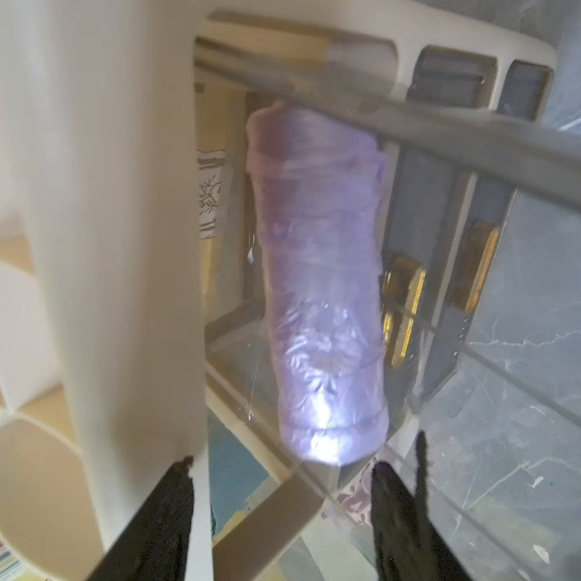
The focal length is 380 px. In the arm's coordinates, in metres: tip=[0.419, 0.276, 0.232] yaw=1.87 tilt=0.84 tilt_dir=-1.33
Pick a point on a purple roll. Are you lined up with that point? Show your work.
Purple roll: at (314, 163)
Spot straight below the gripper: (351, 419)
Offset right in the picture ≈ -0.015 m
Offset up in the picture ≈ 0.069 m
Picture right, in the arm's axes = (cos(yaw), sin(yaw)) = (cos(1.87), sin(1.87)) = (-0.295, 0.956)
Picture up, in the arm's axes = (-sin(yaw), cos(yaw)) = (-0.956, -0.295)
Move = offset right · picture right + offset up · picture up = -0.015 · (-0.295, 0.956) + 0.069 · (-0.956, -0.295) = (-0.062, -0.035) m
New position = tip + move = (0.419, 0.276) + (-0.062, -0.035) = (0.357, 0.241) m
Distance to move = √((-0.062)² + (-0.035)²) = 0.071 m
Lined up (within 0.02 m)? 0.071 ≥ 0.02, so no
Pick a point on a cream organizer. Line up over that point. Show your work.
Cream organizer: at (12, 147)
Spot straight below the gripper: (351, 419)
Offset right in the picture ≈ -0.025 m
Offset up in the picture ≈ 0.077 m
Picture right, in the arm's axes = (cos(yaw), sin(yaw)) = (cos(1.87), sin(1.87)) = (-0.295, 0.956)
Picture up, in the arm's axes = (-sin(yaw), cos(yaw)) = (-0.956, -0.295)
Move = offset right · picture right + offset up · picture up = -0.025 · (-0.295, 0.956) + 0.077 · (-0.956, -0.295) = (-0.066, -0.047) m
New position = tip + move = (0.419, 0.276) + (-0.066, -0.047) = (0.353, 0.229) m
Distance to move = √((-0.066)² + (-0.047)²) = 0.081 m
Lined up already (within 0.02 m)? 0.081 ≥ 0.02, so no
